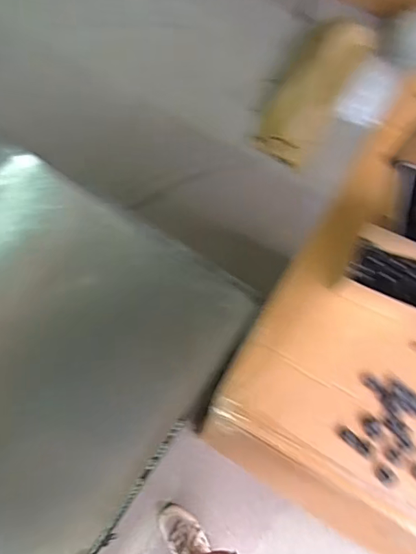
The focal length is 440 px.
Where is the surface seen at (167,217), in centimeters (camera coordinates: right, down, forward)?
(-16.4, -24.3, 179.2)

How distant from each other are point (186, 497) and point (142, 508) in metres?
0.13

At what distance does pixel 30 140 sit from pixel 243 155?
821mm

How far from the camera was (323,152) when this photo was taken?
165.6 cm

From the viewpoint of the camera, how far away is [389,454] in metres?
0.53

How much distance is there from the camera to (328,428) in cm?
54.5

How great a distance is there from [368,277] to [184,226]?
1.25 metres

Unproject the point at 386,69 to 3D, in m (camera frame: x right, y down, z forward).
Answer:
(0.620, -0.721, 1.534)

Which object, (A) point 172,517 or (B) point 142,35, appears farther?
(B) point 142,35

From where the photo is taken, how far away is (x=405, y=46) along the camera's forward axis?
1857 millimetres

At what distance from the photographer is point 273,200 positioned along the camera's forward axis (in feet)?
5.66

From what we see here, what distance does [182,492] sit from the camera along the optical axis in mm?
1284

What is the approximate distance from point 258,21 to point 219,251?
0.89 metres

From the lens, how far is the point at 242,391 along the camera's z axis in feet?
1.80

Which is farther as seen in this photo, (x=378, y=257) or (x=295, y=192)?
(x=295, y=192)

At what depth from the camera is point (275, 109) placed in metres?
1.74

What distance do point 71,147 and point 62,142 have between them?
40 mm

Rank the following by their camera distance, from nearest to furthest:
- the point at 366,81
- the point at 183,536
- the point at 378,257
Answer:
the point at 378,257 < the point at 183,536 < the point at 366,81

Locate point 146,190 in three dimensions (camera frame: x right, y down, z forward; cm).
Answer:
(-24.6, -34.7, 177.1)

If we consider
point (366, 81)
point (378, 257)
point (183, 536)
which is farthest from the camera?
point (366, 81)

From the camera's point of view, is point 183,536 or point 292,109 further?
point 292,109

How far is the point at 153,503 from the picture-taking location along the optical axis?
1.25 m

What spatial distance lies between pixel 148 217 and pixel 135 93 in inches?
19.10
